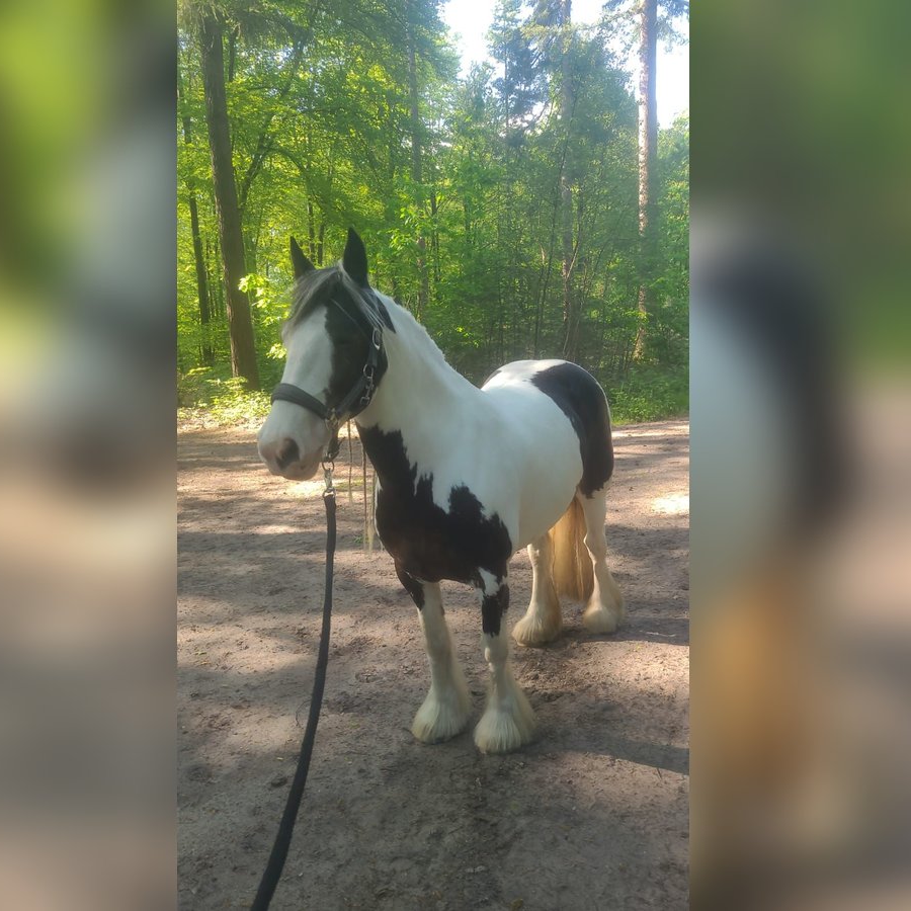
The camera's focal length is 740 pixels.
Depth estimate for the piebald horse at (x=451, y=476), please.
About 2.39 m.
